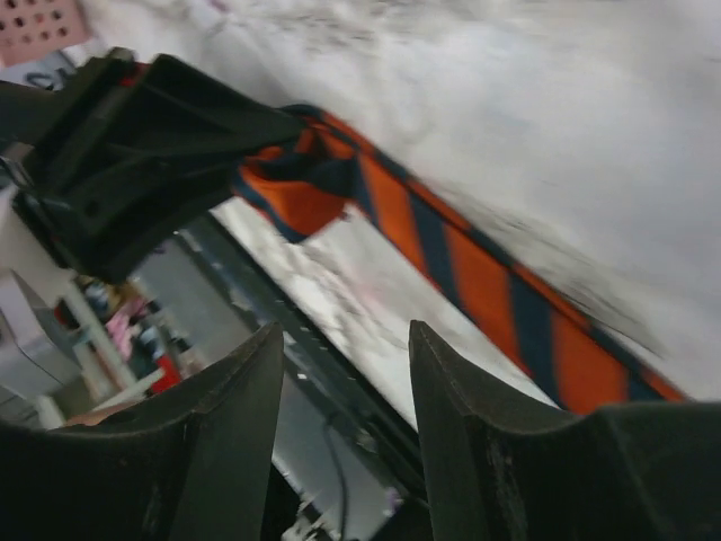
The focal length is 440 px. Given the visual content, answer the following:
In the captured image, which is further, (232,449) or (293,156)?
(293,156)

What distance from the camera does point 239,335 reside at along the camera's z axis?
1.900 ft

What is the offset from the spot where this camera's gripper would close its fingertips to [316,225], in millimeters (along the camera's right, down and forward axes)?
(-18, -43, 71)

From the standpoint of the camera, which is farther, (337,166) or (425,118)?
(337,166)

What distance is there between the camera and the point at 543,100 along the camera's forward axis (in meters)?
0.145

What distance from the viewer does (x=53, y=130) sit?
0.178m

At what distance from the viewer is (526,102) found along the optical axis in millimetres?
149

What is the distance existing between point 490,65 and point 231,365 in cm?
12.9

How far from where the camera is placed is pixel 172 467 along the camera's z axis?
2.42 inches

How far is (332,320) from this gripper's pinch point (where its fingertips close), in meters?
0.203

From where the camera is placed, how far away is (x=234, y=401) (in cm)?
9.0

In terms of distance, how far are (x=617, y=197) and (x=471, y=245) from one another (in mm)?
60

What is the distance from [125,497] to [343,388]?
1.176 ft

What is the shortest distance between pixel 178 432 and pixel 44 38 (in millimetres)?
506

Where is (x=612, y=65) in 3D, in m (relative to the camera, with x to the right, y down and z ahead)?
(0.071, -0.059, 0.126)

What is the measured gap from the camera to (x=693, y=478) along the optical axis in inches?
1.21

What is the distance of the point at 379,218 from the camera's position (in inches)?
8.89

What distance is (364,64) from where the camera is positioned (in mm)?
194

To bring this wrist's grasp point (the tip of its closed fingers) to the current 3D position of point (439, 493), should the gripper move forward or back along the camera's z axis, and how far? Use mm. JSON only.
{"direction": "back", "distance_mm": 58}

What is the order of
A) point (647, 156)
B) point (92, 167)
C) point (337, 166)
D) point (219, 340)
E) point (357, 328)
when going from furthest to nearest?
point (219, 340)
point (357, 328)
point (337, 166)
point (92, 167)
point (647, 156)

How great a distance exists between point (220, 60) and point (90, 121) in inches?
4.68

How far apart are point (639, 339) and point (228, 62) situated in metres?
0.268

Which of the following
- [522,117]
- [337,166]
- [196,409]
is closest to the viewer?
[196,409]

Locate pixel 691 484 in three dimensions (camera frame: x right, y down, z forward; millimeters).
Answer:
(23, 15, 30)

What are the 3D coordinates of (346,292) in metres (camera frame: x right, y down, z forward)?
(-0.012, 0.014, 0.311)

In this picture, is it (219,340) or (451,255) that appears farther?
(219,340)

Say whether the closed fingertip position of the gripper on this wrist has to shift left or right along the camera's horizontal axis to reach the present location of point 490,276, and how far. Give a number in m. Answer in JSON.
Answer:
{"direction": "right", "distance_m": 0.060}
